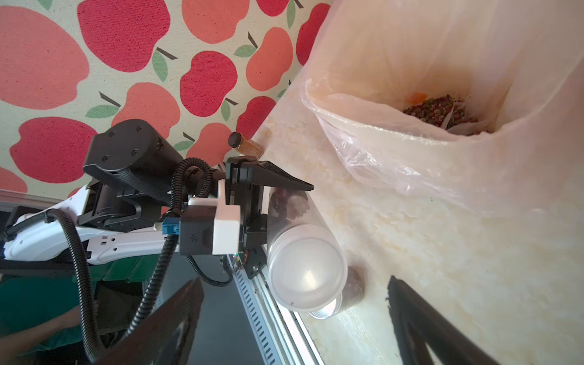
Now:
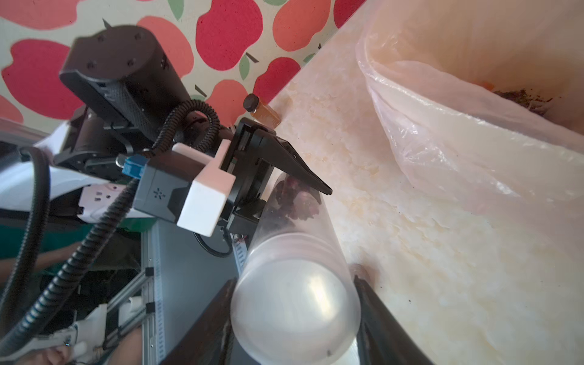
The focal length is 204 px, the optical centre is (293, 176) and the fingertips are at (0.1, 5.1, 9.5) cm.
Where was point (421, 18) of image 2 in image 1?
[342, 63]
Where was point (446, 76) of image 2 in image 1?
[360, 101]
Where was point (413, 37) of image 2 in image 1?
[340, 75]
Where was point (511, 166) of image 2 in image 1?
[410, 155]
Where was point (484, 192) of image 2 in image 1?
[402, 176]
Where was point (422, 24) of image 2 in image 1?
[345, 66]
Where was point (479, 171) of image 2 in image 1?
[395, 162]
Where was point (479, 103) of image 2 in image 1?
[379, 117]
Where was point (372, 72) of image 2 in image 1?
[312, 105]
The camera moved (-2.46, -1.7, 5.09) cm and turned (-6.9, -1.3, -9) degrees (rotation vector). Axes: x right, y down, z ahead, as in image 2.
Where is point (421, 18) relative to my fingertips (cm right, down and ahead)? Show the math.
Same point in image 1: (342, 63)
Lens distortion: small
Without the rotation = (342, 63) rotated by (6.9, 1.3, 9) degrees = (371, 38)
Parallax in x = 371 - 421 = -50 px
Pixels from centre = 371 - 293 = 78 px
Depth = (focal length * move right - pixels from centre * move ahead) / parallax = (204 * (-2.46) - 78 * 5.09) / (-50) = (-501.84 - 397.02) / (-50) = -898.86 / (-50) = 18.0 cm
Right of the camera ~ 11.3 cm
Down from the camera ~ -13.0 cm
From the fingertips = (right, down, depth) - fingertips = (11.3, -13.0, 18.0) - (0.1, 5.1, 9.5) = (11.2, -18.1, 8.5) cm
Between the fingers? no
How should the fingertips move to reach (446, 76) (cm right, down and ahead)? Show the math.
Same point in image 1: (360, 101)
Lens distortion: small
Without the rotation = (360, 101) rotated by (6.9, 1.3, 9) degrees = (382, 84)
Parallax in x = 382 - 446 = -64 px
Pixels from centre = 382 - 293 = 89 px
Depth = (focal length * move right - pixels from centre * move ahead) / parallax = (204 * (-2.46) - 89 * 5.09) / (-64) = (-501.84 - 453.01) / (-64) = -954.85 / (-64) = 14.9 cm
Right of the camera ~ 11.2 cm
Down from the camera ~ -6.8 cm
From the fingertips = (right, down, depth) - fingertips = (11.2, -6.8, 14.9) - (0.1, 5.1, 9.5) = (11.1, -11.9, 5.4) cm
Between the fingers? no
